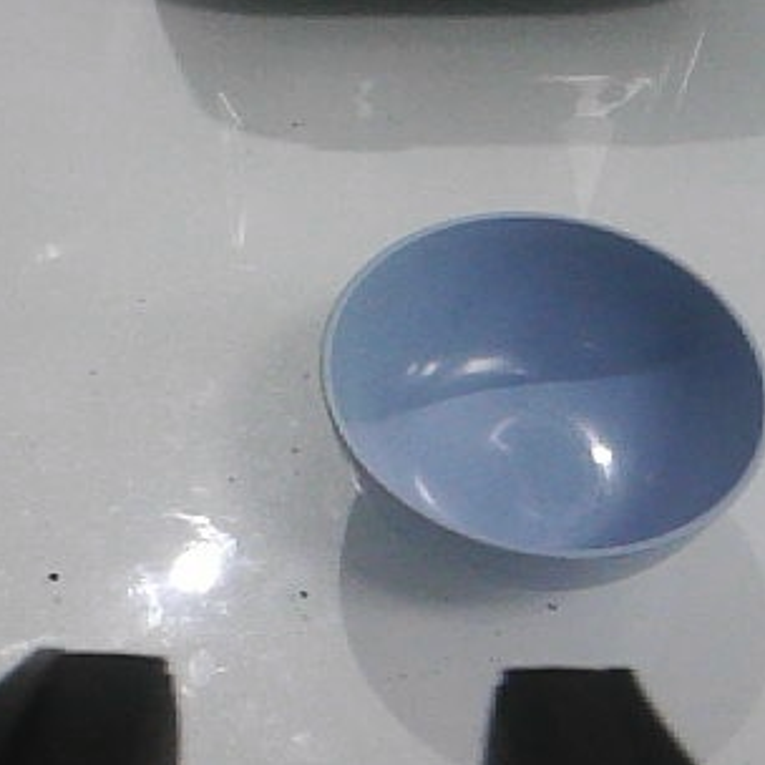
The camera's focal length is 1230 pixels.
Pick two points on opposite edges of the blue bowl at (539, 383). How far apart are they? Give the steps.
Physical size ≈ 13.3 cm
Opposite edges: (348, 289), (742, 486)
Size in pixels = √((742 - 348)² + (486 - 289)²) = 441 px
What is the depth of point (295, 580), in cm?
38.9
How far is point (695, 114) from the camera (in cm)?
53.4
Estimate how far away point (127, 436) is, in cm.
41.9
